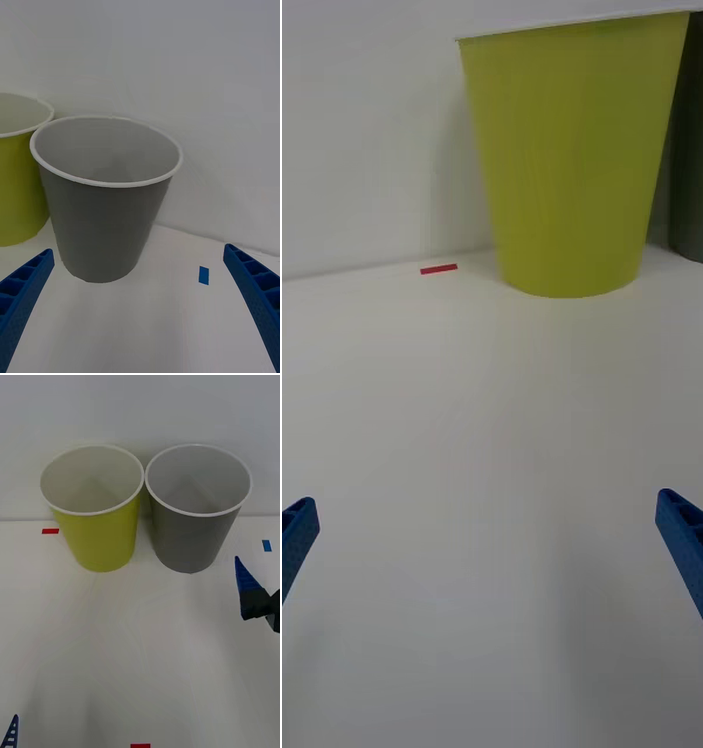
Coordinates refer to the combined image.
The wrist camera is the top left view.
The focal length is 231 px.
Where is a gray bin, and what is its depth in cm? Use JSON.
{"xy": [105, 198], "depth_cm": 25.3}
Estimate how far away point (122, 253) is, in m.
0.351
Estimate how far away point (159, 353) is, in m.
0.322
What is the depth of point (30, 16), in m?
0.351
